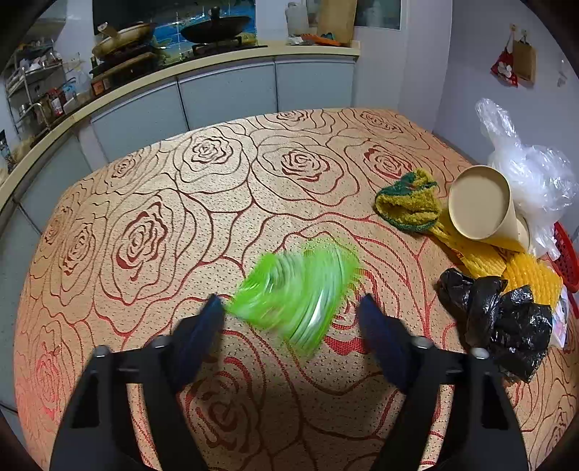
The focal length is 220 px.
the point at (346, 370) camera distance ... 0.101 meters
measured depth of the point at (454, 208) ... 0.128 meters
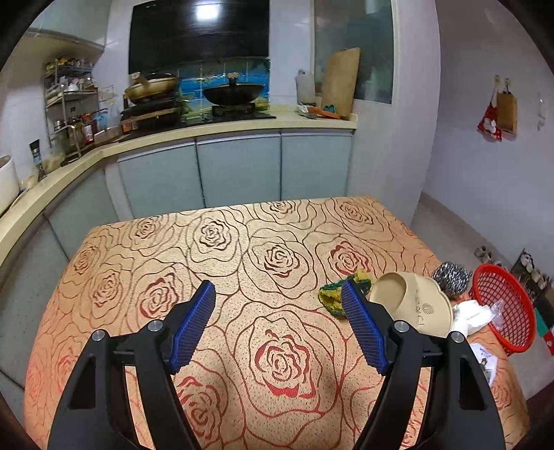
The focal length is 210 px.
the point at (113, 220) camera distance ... 0.773 meters
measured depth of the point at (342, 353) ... 0.179 meters
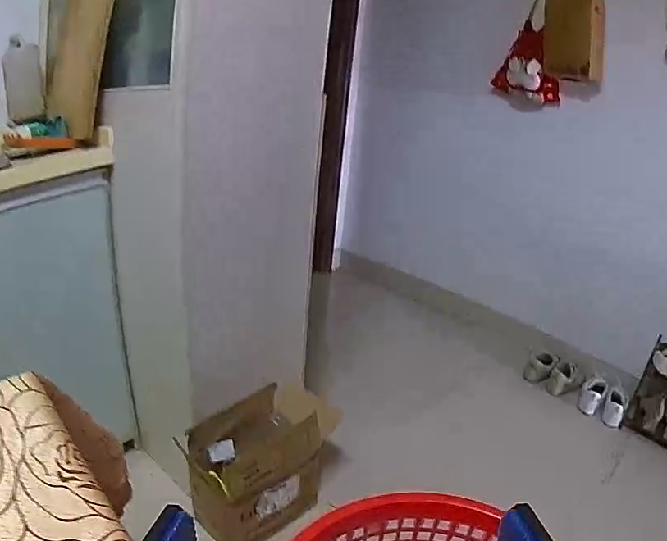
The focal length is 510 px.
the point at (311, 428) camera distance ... 1.022 meters
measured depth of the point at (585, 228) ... 1.700 meters
